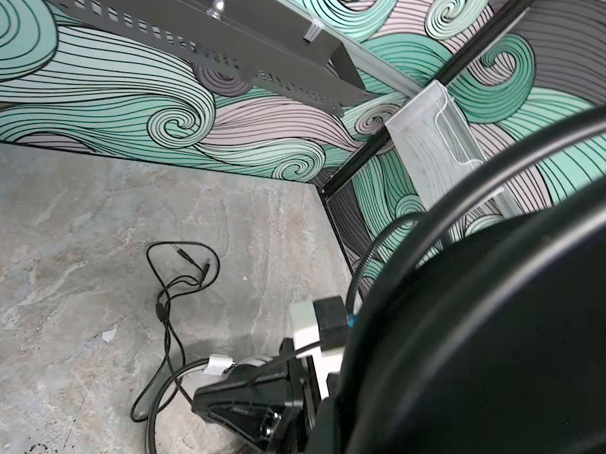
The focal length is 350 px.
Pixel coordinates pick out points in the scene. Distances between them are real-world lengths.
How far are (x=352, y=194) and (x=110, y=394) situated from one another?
0.722 metres

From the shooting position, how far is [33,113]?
605 mm

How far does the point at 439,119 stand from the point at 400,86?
0.113 meters

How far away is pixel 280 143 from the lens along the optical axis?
862 millimetres

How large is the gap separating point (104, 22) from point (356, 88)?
1.097 feet

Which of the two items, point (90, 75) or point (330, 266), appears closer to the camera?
point (90, 75)

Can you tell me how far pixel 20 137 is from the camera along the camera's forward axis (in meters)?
0.631

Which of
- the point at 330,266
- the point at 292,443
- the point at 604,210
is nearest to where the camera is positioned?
the point at 604,210

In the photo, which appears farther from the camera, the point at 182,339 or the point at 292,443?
the point at 182,339

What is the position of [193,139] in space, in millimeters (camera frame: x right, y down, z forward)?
(-221, -172, 761)

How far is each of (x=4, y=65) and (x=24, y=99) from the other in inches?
2.20

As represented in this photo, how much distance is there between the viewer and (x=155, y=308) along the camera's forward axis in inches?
23.90

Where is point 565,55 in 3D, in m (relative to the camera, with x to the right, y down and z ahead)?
(0.525, -0.321, 0.632)

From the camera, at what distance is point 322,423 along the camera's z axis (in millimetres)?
81

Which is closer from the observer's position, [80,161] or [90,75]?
[90,75]

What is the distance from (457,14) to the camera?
68.6 cm

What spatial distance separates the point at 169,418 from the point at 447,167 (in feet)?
2.114

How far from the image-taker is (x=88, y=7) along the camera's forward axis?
361 millimetres

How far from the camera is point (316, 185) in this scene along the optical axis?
1.082 meters

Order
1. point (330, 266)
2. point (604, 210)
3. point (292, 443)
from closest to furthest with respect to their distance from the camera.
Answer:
1. point (604, 210)
2. point (292, 443)
3. point (330, 266)

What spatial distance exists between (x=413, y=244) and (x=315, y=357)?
243 mm

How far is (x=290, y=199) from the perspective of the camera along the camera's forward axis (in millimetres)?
944

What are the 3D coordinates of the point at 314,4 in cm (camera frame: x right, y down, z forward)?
(2.2, -35.2, 58.4)
